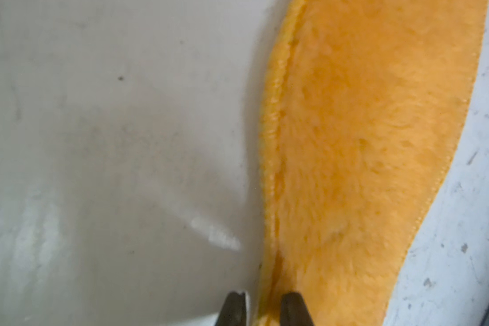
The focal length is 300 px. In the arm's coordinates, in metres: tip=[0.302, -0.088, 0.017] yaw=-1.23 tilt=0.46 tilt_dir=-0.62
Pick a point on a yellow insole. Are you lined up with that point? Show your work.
Yellow insole: at (371, 74)
Spot straight below the gripper: (263, 302)
Gap right in the image ≈ 0.036 m
Gap up in the image ≈ 0.068 m
Image right, in the arm's axes = (cos(yaw), sin(yaw)) = (cos(-1.23), sin(-1.23)) = (0.334, -0.942)
Image up, in the arm's axes = (-sin(yaw), cos(yaw)) = (0.942, 0.334)
Move = gap right × image right + gap up × image up = 0.036 × (0.334, -0.942) + 0.068 × (0.942, 0.334) = (0.076, -0.011) m
Target = tip + move = (0.302, -0.088) + (0.076, -0.011) = (0.378, -0.099) m
Length of the move = √(0.076² + (-0.011)²) = 0.077 m
Lined up (within 0.02 m)? 0.077 ≥ 0.02, so no
